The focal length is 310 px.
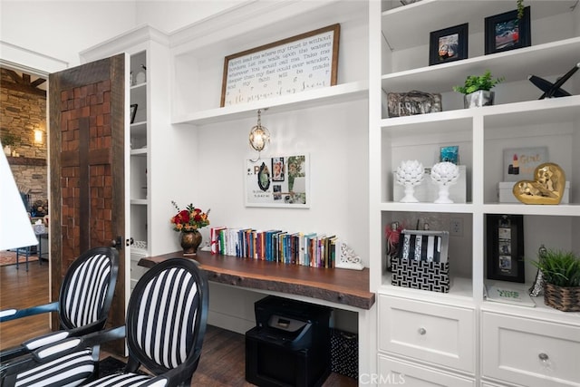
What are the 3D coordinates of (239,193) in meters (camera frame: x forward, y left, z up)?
(2.83, 0.45, 0.00)

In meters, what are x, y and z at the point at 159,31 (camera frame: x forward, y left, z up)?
(2.67, 1.11, 1.38)

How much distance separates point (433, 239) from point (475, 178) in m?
0.40

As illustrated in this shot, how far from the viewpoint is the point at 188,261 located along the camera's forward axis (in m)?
1.50

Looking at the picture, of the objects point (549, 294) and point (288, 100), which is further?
point (288, 100)

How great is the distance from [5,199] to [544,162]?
7.19ft

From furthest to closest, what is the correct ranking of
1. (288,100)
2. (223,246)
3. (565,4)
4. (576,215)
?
1. (223,246)
2. (288,100)
3. (565,4)
4. (576,215)

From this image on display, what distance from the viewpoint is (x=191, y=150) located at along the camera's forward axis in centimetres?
299

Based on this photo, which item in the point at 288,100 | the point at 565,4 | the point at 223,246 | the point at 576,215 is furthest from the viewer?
the point at 223,246

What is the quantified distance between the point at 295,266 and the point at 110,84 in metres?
1.98

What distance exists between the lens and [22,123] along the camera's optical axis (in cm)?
697

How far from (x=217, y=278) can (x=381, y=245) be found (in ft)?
3.64

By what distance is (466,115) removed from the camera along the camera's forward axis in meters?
1.51

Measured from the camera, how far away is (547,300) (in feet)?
4.65

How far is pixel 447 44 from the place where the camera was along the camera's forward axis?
167 centimetres

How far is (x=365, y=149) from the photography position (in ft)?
7.30

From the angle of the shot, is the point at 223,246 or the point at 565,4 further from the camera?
the point at 223,246

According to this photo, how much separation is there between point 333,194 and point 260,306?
0.96 meters

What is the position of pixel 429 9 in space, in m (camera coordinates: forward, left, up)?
(1.65, -0.73, 0.97)

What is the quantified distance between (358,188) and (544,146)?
1065 mm

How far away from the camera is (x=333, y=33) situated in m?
2.31

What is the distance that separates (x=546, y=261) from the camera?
1437 mm
